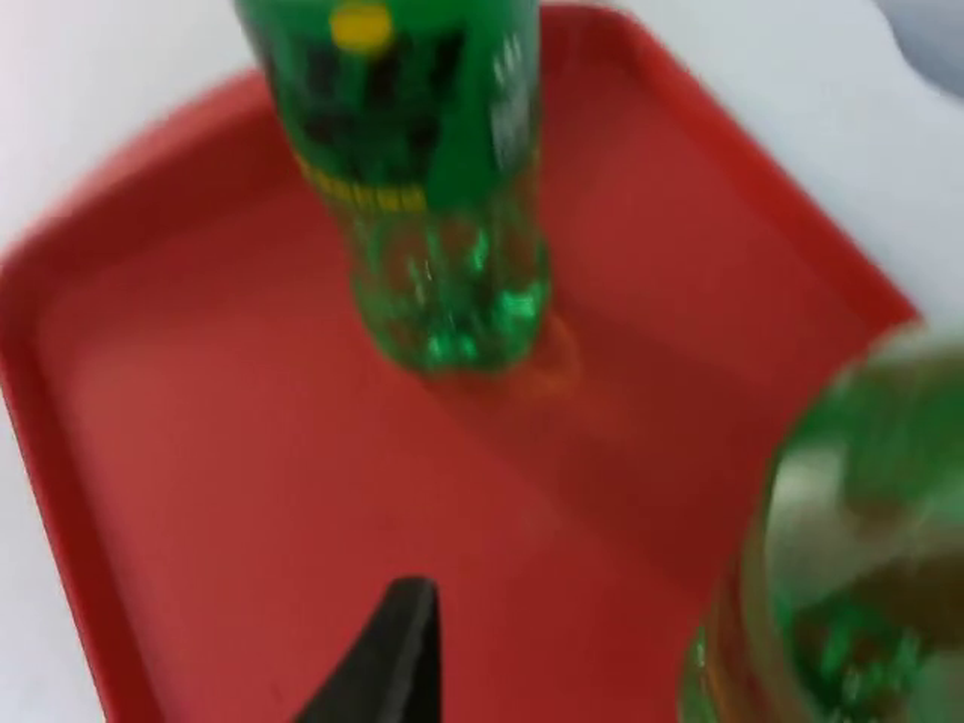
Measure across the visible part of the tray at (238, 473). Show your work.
Physical size ≈ 26.4 cm
Edges: (36, 492), (903, 298)
Size in the image = √((903 − 36)² + (492 − 298)²) = 888 px
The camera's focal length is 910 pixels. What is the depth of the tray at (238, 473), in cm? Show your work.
Distance from the camera = focal length × physical size / size in the image = 910 × 26.4 / 888 = 27.1 cm
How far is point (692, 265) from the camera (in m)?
0.30
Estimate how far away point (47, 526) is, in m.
0.27
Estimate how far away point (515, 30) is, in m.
0.18
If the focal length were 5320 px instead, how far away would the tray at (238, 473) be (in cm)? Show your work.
Distance from the camera = focal length × physical size / size in the image = 5320 × 26.4 / 888 = 158.2 cm
